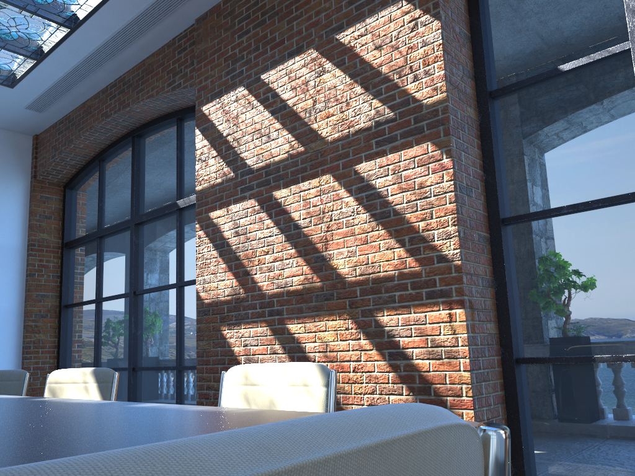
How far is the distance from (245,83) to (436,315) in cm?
253

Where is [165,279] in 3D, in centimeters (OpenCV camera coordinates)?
(-161, 20, 581)

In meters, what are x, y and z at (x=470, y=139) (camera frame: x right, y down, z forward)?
(0.92, -0.73, 3.32)

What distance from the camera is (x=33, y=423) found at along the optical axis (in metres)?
1.33

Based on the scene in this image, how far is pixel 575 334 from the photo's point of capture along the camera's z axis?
9.90ft

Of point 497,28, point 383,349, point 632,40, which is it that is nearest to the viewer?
point 632,40

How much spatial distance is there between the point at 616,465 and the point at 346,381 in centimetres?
152

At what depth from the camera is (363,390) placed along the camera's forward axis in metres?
3.36

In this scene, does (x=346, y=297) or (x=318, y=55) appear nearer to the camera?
(x=346, y=297)

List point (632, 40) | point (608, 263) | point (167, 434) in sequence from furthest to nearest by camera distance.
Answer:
point (608, 263), point (632, 40), point (167, 434)

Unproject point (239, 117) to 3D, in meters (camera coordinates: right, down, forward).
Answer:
(-0.63, -1.15, 4.44)

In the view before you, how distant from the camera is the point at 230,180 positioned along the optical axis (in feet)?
14.6

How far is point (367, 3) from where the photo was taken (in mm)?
3636

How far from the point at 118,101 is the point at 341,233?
11.9ft

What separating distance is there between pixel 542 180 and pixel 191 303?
3.52 meters

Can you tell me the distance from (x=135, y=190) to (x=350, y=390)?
402cm

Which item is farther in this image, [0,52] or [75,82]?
[75,82]

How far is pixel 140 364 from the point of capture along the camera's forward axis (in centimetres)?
597

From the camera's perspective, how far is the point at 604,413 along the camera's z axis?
9.46 ft

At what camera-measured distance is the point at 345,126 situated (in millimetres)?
3661

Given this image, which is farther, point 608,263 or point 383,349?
point 383,349

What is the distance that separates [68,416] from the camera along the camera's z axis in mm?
1486

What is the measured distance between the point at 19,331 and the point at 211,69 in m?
4.43
